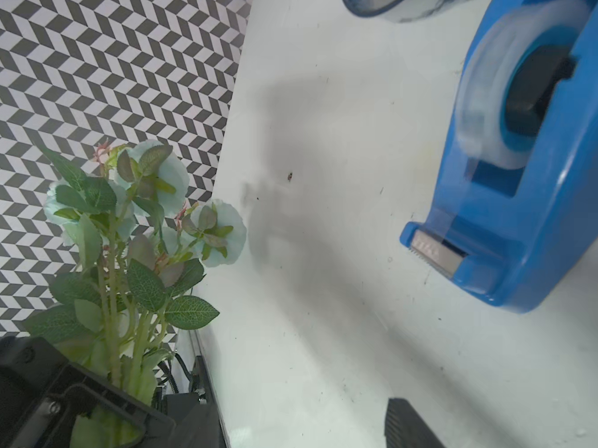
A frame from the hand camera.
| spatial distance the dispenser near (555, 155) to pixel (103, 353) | 23.7 cm |
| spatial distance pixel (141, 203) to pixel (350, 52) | 21.5 cm |
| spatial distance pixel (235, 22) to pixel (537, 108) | 60.2 cm |
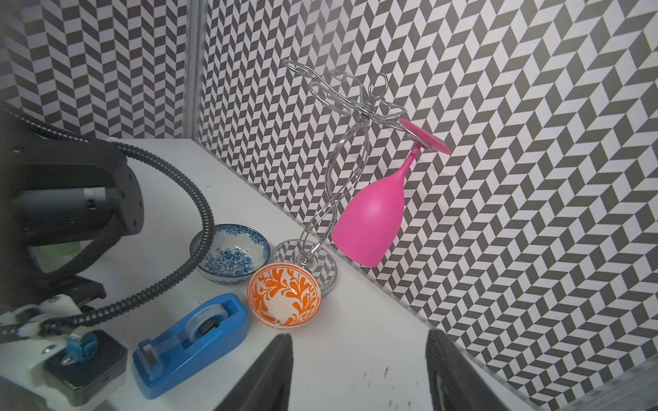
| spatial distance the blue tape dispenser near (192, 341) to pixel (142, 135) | 65.5 cm |
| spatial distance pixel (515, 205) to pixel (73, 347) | 55.7 cm |
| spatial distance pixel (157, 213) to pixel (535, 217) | 71.1 cm |
